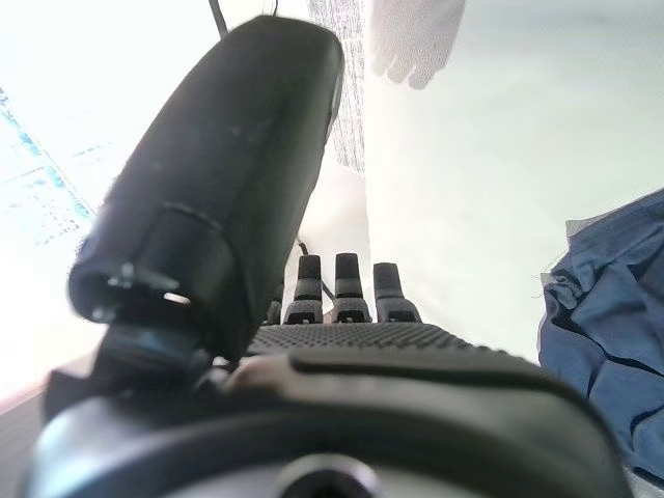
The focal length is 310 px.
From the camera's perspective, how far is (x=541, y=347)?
38.3 cm

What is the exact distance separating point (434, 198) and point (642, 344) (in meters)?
0.283

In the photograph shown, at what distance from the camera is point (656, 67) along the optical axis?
9.29 inches

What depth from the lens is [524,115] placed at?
0.328 m

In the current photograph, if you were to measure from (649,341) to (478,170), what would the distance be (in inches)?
9.21

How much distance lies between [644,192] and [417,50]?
0.307 m

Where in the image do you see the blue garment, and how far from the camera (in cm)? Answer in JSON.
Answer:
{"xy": [612, 331], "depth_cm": 28.9}

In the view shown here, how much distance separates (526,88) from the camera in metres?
0.320

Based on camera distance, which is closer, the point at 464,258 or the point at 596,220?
the point at 596,220

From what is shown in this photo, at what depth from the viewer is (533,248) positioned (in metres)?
0.364

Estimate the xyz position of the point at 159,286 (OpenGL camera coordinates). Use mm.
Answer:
(-22, -6, -48)

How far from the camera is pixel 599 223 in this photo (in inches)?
11.60

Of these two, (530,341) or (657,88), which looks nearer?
(657,88)

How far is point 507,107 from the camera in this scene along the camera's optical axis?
1.117ft

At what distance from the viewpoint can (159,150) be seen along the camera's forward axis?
0.175 ft

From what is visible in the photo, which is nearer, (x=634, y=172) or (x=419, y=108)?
(x=634, y=172)

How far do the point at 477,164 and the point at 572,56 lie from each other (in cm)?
13.4

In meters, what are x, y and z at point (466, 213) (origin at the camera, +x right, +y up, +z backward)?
(0.221, 0.045, -0.436)
